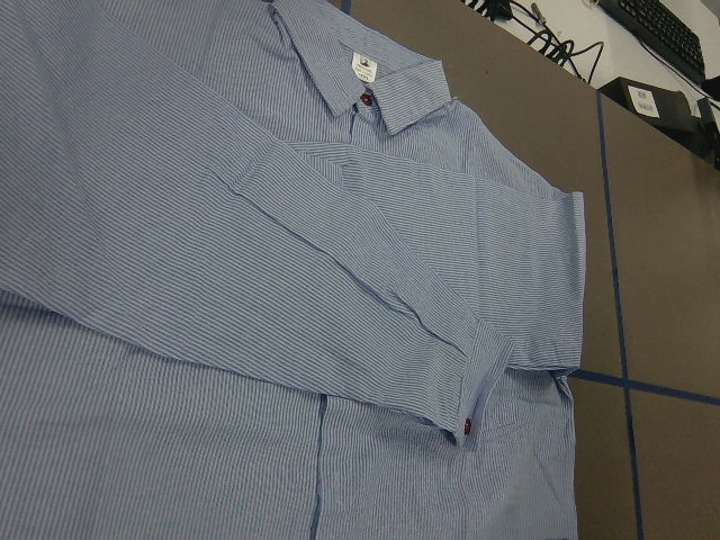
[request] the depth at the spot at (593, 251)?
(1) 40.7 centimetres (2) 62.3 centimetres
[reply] 2
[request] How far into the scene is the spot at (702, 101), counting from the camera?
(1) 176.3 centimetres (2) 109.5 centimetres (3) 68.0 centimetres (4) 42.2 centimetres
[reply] 2
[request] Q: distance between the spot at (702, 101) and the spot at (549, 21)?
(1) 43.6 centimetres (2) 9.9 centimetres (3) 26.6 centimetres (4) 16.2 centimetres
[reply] 1
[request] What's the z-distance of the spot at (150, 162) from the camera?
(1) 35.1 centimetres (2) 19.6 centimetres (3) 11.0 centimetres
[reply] 1
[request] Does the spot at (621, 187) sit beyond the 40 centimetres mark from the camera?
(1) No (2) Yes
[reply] 2
